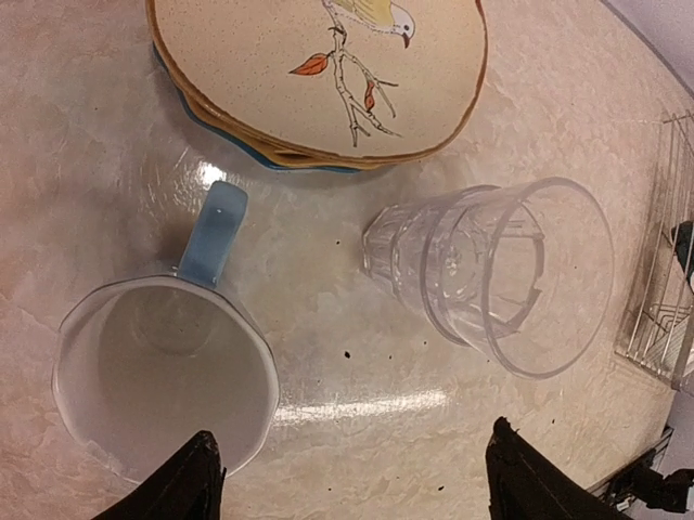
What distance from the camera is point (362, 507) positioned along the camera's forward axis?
286 mm

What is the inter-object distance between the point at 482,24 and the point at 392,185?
0.127 metres

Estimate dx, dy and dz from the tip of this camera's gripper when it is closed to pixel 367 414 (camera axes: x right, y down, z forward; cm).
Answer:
(1.3, 6.5, 18.0)

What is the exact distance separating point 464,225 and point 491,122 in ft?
0.592

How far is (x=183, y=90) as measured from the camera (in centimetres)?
14.1

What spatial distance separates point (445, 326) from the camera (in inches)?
6.76

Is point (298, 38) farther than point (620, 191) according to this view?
No

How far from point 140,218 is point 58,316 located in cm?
8.4

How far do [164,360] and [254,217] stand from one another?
10.3 cm

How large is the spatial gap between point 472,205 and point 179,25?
0.490 feet

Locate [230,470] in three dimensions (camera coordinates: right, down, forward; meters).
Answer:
(-0.045, 0.080, 0.126)

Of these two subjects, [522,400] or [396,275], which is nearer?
[396,275]

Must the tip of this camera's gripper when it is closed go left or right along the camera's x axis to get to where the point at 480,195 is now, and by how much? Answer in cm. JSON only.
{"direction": "right", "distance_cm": 5.7}

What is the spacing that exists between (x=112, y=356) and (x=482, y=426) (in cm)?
31.3

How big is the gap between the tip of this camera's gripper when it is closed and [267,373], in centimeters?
4.6

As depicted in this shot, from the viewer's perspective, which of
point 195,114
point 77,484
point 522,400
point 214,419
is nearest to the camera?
point 214,419

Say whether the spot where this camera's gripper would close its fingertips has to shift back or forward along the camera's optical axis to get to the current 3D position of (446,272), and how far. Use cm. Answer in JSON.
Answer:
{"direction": "forward", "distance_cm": 6.4}

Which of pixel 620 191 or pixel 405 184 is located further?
pixel 620 191

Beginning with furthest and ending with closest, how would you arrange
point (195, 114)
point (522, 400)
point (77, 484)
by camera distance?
1. point (522, 400)
2. point (77, 484)
3. point (195, 114)

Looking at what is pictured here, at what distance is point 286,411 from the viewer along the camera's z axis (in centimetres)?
25.1

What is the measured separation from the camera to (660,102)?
41.5cm

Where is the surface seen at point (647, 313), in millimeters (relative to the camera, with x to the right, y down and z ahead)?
(426, 75, 426)

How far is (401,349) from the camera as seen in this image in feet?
0.913

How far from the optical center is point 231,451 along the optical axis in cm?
13.1

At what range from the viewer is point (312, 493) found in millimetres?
267

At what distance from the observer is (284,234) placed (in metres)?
0.237

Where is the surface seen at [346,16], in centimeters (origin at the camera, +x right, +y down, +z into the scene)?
(-0.1, -13.2, 17.8)
